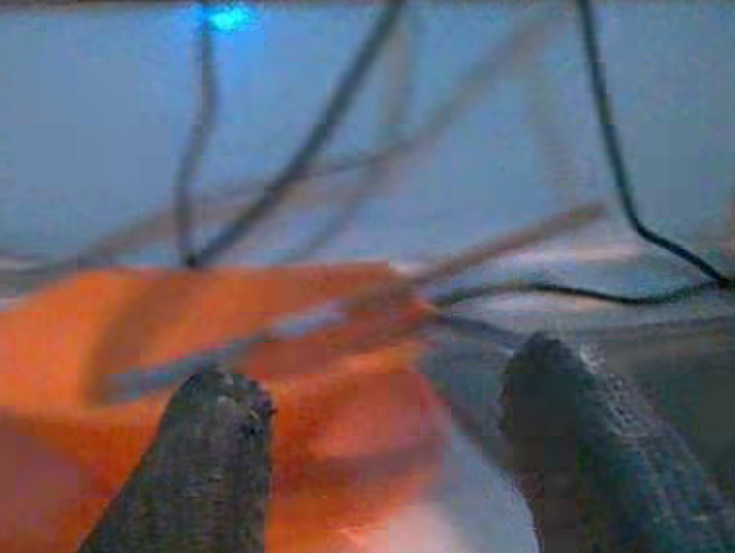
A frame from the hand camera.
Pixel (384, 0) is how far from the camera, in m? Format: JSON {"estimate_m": 0.444}
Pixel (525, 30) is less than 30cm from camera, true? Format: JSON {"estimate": false}
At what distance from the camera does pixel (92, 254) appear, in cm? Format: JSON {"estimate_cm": 44.7}
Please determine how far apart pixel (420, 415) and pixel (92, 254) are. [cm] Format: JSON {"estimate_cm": 22.7}
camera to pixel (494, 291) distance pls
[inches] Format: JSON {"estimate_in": 20.6}
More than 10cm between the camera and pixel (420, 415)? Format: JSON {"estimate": true}
